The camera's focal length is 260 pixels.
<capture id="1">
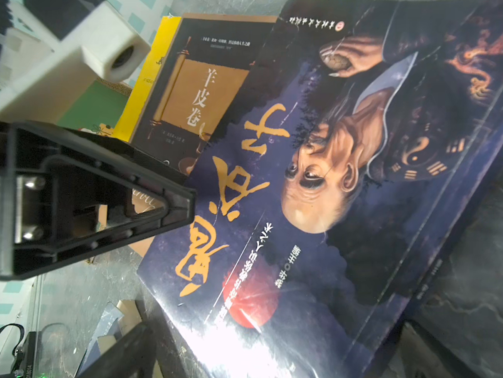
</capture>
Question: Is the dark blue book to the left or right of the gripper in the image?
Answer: Right

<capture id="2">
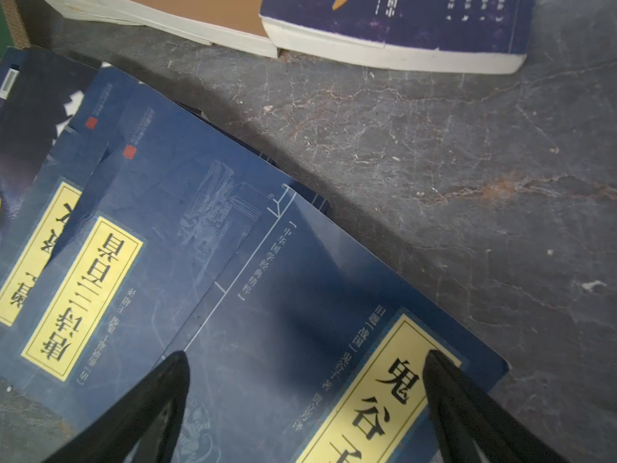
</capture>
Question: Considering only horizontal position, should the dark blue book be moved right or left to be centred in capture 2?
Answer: Right

